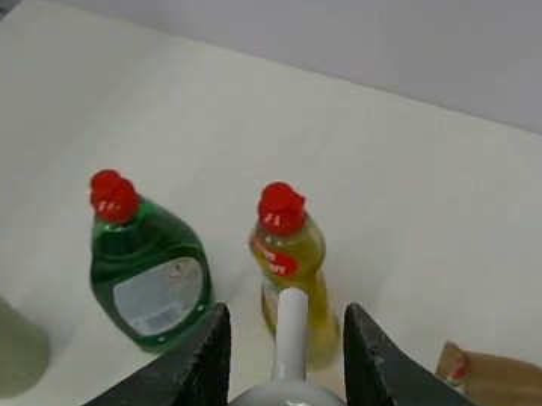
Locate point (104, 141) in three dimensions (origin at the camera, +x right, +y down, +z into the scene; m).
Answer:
(-0.187, -0.069, 0.684)

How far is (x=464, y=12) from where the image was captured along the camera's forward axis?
1.821ft

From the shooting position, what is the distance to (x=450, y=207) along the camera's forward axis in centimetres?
57.9

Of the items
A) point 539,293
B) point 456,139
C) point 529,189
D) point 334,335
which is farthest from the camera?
point 456,139

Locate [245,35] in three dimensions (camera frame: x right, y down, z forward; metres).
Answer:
(-0.030, -0.200, 0.721)

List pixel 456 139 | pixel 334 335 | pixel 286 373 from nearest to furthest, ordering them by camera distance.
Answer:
1. pixel 286 373
2. pixel 334 335
3. pixel 456 139

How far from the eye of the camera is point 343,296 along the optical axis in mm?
536

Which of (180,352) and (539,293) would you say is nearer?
(180,352)

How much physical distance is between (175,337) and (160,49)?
40.8cm

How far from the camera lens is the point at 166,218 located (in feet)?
1.424

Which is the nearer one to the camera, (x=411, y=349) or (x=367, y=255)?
(x=411, y=349)

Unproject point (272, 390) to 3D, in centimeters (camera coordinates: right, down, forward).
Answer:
(0.0, 3.2, 9.9)

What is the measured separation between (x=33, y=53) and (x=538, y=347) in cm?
69.2

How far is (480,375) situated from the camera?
1.115 feet

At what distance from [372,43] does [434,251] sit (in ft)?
0.775

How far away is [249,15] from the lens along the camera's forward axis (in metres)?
0.692

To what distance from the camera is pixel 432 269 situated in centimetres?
54.2

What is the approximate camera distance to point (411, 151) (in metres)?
0.625

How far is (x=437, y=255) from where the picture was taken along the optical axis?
549 millimetres

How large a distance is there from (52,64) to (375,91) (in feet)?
1.350

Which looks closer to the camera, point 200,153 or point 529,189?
point 529,189

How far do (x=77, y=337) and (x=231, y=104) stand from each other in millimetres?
310

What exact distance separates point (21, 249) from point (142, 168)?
0.487 ft
